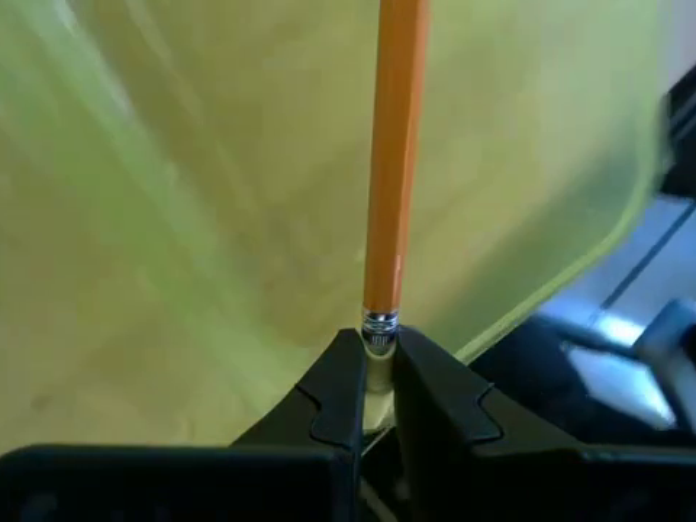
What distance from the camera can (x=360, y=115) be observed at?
0.148 metres

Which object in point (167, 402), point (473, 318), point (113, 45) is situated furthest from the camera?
point (473, 318)

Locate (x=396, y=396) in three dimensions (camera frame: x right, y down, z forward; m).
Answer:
(0.009, 0.025, 0.087)

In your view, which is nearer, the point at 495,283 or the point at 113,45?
the point at 113,45

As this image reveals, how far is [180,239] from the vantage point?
126mm

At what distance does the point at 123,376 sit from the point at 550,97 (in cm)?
18.8

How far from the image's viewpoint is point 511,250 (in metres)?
0.210

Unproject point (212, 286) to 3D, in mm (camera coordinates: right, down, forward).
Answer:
(-40, 8, 136)

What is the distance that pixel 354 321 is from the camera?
17.4 centimetres

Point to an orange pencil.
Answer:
(396,160)

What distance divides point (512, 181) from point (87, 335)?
16.5cm

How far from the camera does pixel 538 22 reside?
0.178 m

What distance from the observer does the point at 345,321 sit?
6.76 inches

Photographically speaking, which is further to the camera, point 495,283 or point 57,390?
point 495,283

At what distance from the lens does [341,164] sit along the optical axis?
149mm

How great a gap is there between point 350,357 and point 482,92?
125mm

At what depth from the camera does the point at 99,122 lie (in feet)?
0.347

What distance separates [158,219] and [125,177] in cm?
1.4
